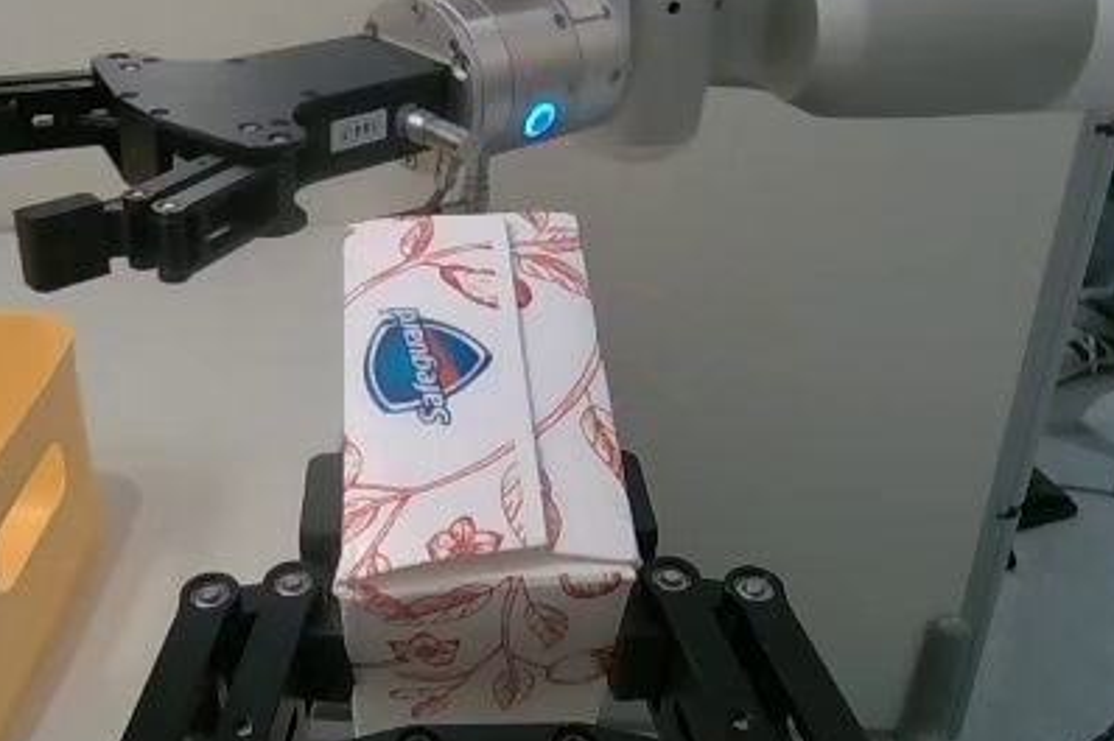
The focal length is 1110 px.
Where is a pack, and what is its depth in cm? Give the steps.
Location: (480, 415)
Edge pixels: (345, 476), (619, 462)
Size in pixels = √((619 − 345)² + (476 − 462)²) = 274 px
True size ≈ 3.9 cm
Depth = focal length × true size ÷ size in pixels = 1110 × 3.9 ÷ 274 = 15.8 cm
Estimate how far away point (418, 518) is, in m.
0.152
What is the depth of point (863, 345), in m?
0.913
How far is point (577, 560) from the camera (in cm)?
14.9
